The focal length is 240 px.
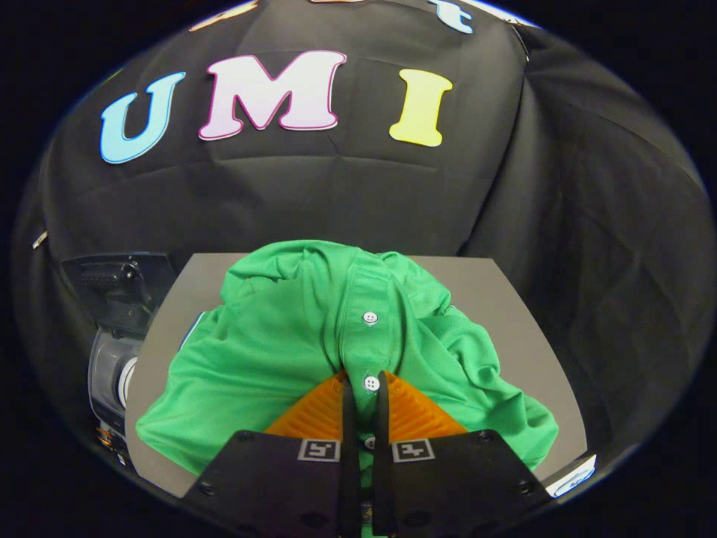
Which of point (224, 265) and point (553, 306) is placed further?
point (553, 306)

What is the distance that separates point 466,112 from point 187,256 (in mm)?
984

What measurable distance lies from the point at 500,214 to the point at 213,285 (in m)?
0.767

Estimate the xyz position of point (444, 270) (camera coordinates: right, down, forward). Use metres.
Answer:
(0.093, 0.002, 0.255)

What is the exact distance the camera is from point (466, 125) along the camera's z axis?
537 millimetres

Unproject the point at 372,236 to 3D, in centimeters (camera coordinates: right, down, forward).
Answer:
(4.5, -12.2, 79.4)

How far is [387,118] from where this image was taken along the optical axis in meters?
0.532

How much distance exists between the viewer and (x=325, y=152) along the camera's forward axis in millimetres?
571

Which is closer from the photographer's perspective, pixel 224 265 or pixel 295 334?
pixel 295 334

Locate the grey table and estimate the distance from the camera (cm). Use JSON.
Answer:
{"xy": [527, 329], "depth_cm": 19.0}

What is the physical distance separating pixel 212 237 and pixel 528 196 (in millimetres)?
943

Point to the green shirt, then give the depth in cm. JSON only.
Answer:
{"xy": [303, 335], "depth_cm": 14.5}

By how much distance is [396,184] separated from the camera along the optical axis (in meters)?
0.681

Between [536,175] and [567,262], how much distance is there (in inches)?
11.43

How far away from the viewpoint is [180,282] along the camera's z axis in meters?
0.223

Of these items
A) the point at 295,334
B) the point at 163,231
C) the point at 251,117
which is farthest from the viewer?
the point at 163,231

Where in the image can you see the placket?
(370, 317)

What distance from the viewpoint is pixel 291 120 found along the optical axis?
485 millimetres

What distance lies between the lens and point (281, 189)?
2.011 ft

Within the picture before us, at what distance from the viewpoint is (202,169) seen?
19.63 inches
